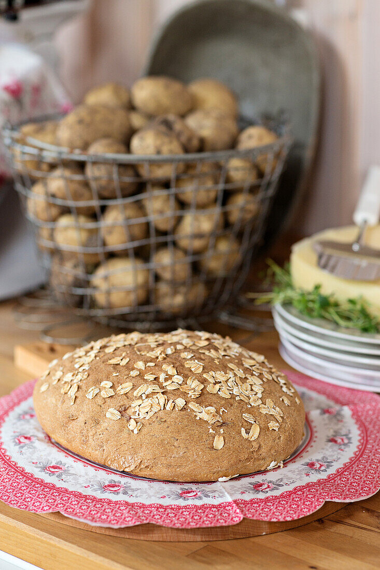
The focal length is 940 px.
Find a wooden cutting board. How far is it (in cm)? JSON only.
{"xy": [148, 531], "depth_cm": 75.6}
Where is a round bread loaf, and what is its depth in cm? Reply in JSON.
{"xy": [170, 407], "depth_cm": 81.0}
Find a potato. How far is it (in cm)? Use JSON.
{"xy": [93, 126], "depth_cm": 104.6}
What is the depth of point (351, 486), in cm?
79.7
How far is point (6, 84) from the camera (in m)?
1.246
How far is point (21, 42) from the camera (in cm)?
135.1
